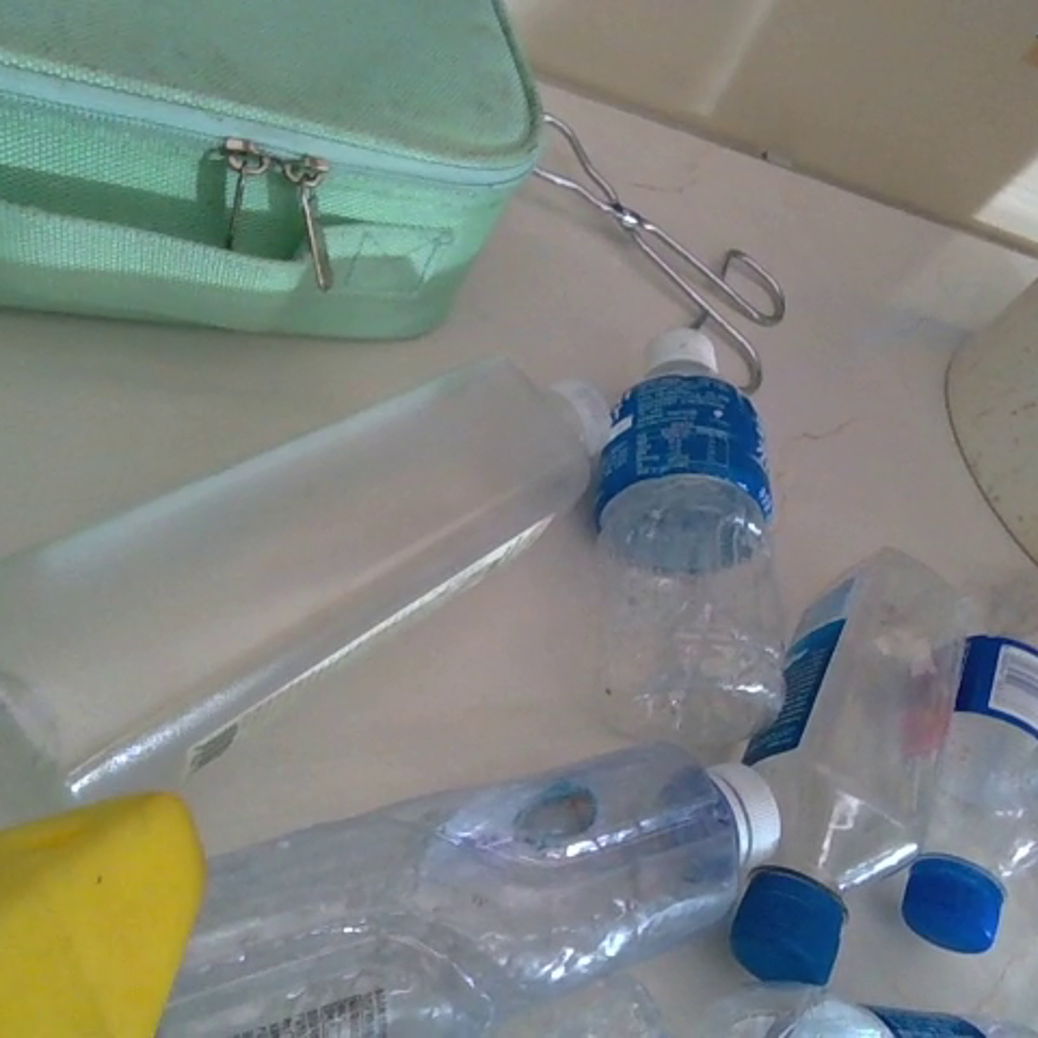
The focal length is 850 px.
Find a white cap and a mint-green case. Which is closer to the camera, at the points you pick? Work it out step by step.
White cap: pixel (742, 783), depth ≈ 25.2 cm
Mint-green case: pixel (94, 135), depth ≈ 20.9 cm
Depths: 20.9 < 25.2
Answer: mint-green case
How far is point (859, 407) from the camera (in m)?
0.47
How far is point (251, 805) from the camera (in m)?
0.22
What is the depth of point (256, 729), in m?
0.21
